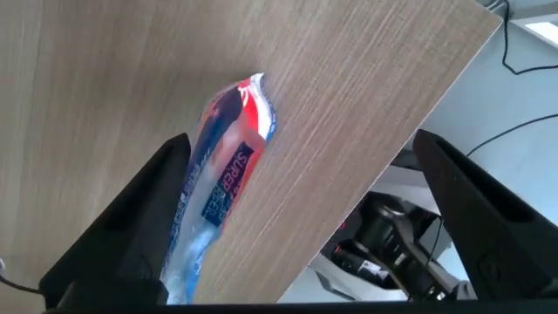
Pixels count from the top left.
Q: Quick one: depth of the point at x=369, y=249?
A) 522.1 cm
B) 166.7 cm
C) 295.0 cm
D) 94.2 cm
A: D)
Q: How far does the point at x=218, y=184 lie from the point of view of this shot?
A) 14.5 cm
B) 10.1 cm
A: A)
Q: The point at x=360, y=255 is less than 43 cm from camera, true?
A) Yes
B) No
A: B)
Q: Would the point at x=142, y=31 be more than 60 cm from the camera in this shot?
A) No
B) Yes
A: A)
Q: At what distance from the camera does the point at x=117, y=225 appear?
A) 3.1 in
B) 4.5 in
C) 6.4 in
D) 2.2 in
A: A)
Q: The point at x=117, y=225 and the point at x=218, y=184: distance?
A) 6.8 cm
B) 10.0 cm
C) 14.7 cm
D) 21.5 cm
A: A)
